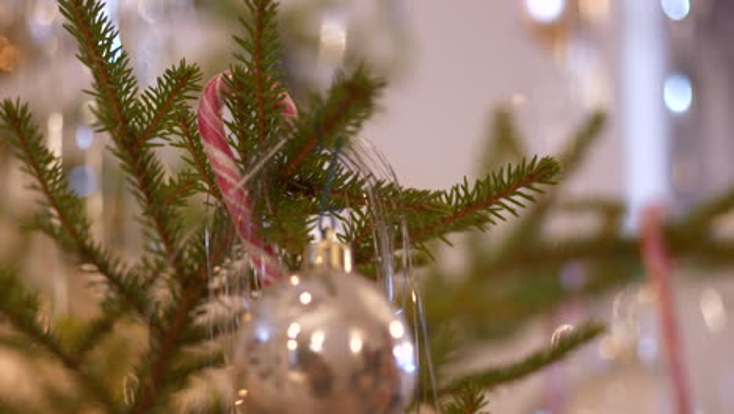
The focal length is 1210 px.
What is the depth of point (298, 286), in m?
0.412
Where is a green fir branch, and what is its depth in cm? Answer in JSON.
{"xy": [526, 363], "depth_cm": 53.4}
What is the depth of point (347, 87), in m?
0.392
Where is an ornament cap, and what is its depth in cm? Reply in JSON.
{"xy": [328, 253], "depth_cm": 43.3}
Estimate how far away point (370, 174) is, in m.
0.461
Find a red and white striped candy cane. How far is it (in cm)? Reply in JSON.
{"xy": [234, 176], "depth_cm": 45.2}
